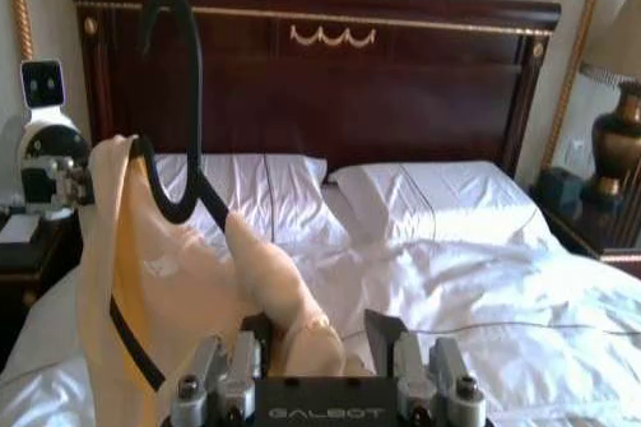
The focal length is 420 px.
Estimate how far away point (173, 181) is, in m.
1.52
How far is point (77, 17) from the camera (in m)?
1.52
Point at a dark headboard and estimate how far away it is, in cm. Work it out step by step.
Location: (412, 77)
Edges: (83, 57), (532, 93)
Size in pixels = sqrt((532 - 83)^2 + (93 - 57)^2) = 450 px
Real size: about 188.9 cm
Distance = focal length * real size / size in pixels = 420 * 188.9 / 450 = 176.3 cm
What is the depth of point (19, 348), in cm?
97.2
